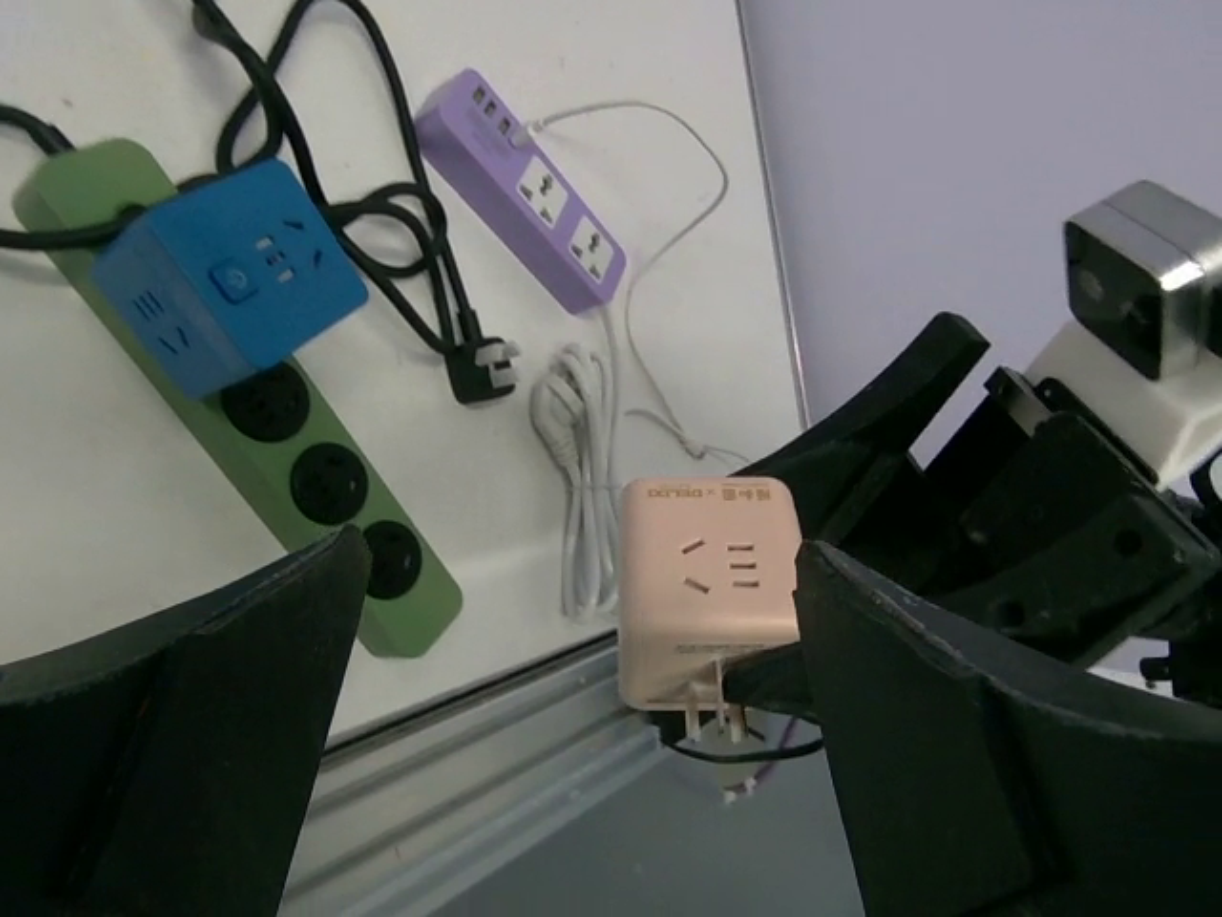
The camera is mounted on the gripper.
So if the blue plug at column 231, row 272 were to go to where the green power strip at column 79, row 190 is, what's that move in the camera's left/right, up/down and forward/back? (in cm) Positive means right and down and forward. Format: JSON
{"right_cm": -6.8, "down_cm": -3.6, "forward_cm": 2.3}
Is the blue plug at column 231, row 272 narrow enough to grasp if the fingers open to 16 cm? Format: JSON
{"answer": true}
